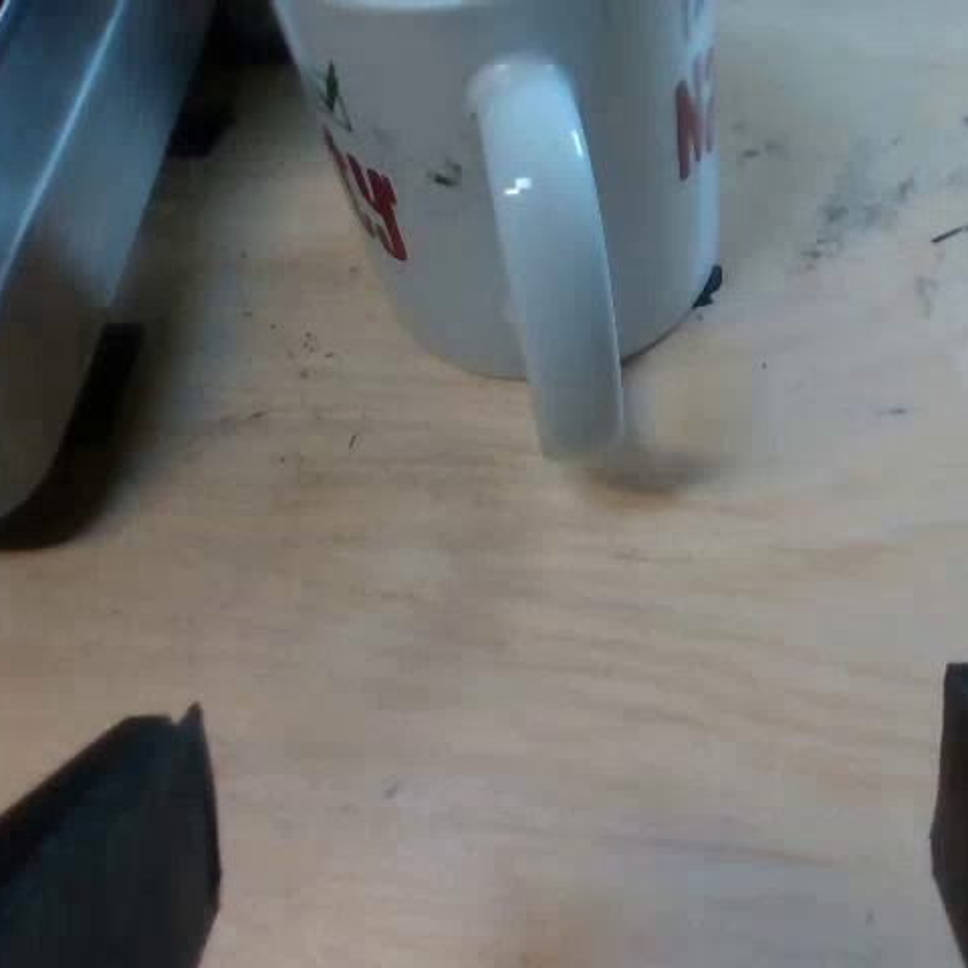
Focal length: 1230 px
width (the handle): 0.6 inches
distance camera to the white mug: 7.6 inches
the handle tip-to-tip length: 2.7 inches
